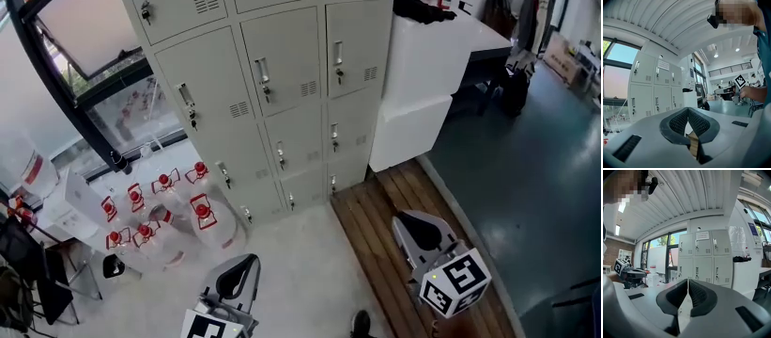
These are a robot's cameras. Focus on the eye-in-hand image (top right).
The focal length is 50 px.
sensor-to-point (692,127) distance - 0.08 m
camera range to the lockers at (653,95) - 0.59 m
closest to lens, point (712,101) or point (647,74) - point (647,74)
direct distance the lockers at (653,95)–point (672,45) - 1.87 m
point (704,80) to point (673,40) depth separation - 4.36 m
